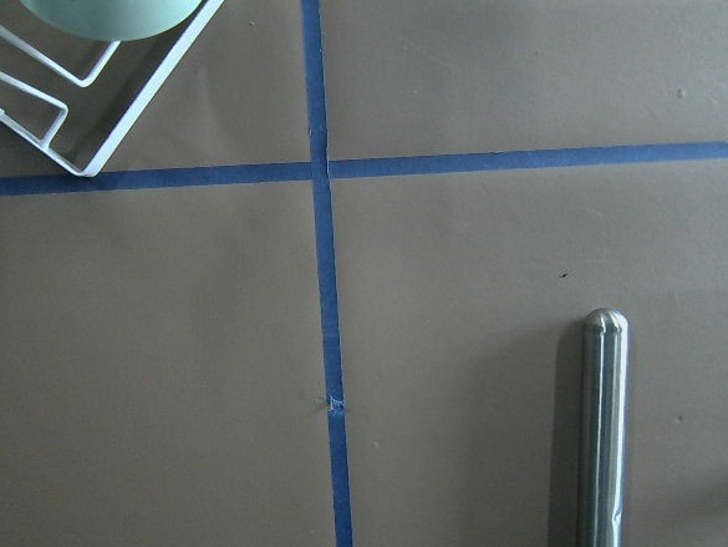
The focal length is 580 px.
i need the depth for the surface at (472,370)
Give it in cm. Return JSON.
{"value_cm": 33.5}

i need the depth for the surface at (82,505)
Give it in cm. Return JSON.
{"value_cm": 32.9}

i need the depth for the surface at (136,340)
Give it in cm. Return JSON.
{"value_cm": 32.2}

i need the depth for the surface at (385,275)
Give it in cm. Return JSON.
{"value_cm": 32.7}

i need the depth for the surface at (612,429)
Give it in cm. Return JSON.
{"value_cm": 32.8}

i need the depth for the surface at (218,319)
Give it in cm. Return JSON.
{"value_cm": 32.4}

